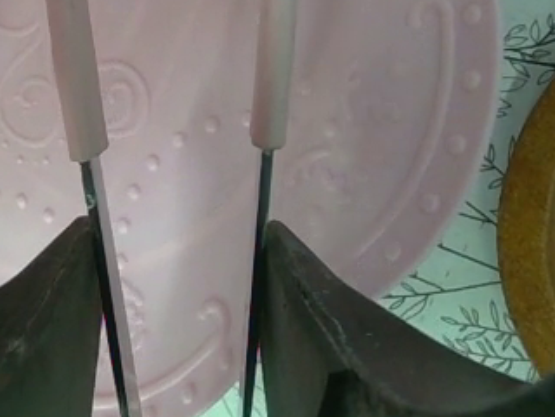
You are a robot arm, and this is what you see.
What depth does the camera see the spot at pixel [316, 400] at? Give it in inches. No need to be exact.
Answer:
3 in
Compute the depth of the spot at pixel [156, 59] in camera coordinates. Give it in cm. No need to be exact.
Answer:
19 cm
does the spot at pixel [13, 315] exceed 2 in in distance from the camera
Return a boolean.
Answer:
True
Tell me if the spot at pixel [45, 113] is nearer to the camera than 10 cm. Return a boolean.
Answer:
False
